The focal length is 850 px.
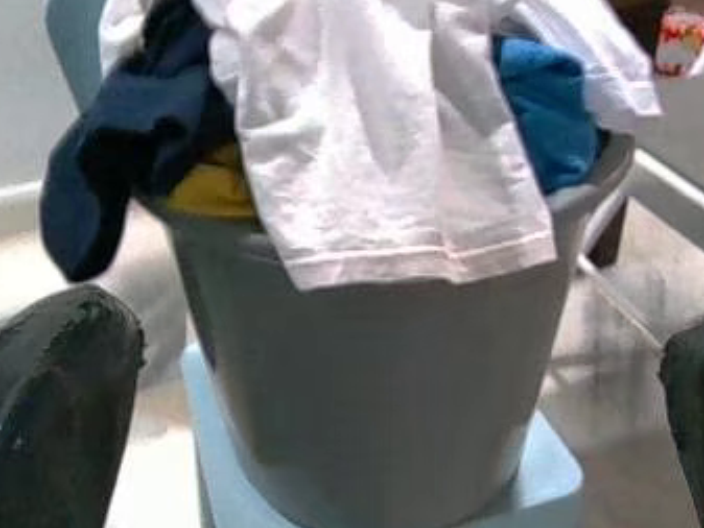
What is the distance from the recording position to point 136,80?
45.8 centimetres

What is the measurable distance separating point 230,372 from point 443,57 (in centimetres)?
23.9

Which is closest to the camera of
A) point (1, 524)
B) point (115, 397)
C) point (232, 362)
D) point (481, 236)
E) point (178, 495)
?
point (1, 524)

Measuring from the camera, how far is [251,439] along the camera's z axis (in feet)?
1.919

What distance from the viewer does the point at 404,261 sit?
1.317ft

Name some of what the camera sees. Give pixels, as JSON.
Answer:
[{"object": "bucket", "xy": [364, 382]}]

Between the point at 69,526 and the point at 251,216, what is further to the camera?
the point at 251,216

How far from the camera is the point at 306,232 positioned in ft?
1.330

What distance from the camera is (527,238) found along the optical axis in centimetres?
41.0

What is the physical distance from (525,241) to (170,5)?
9.36 inches

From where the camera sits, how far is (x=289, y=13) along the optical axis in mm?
424

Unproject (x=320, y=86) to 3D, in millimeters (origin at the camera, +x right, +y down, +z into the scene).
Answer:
(-15, -87, 423)

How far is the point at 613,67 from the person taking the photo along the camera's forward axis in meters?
0.442

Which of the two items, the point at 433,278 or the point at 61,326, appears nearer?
the point at 61,326

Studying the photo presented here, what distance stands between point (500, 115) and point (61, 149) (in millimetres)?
226

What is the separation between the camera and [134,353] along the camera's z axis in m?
0.103

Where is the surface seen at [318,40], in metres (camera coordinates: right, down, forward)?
(-0.016, -0.111, 0.428)

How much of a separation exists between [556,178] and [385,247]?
0.112 metres
